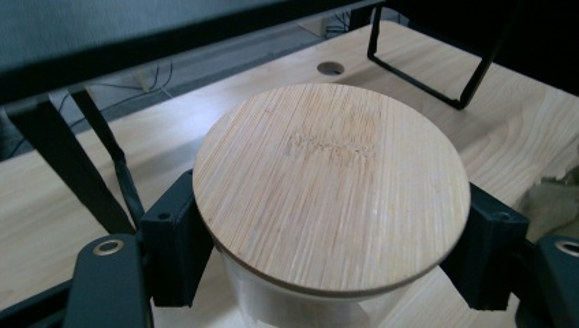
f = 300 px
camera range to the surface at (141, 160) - 40cm
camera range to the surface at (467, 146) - 42cm
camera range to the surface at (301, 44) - 206cm
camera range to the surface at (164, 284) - 7cm
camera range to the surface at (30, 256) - 32cm
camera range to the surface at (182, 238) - 7cm
